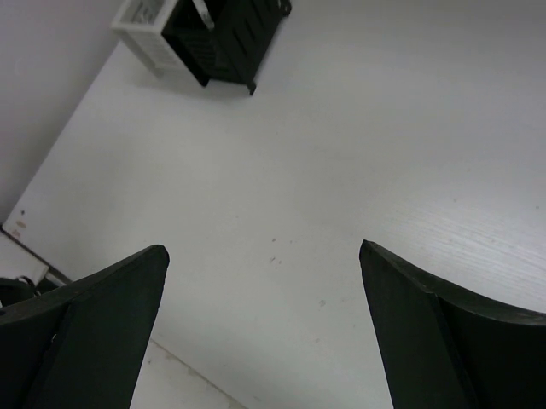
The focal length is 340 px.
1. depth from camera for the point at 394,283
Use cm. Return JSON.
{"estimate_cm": 10.7}
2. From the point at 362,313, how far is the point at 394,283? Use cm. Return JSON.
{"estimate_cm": 33.2}
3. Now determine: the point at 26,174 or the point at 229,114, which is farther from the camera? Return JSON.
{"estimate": "point at 26,174"}
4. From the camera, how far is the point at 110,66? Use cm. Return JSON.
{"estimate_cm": 70.5}
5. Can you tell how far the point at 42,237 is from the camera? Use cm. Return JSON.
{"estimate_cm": 61.5}
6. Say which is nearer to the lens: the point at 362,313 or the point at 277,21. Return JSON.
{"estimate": "point at 362,313"}
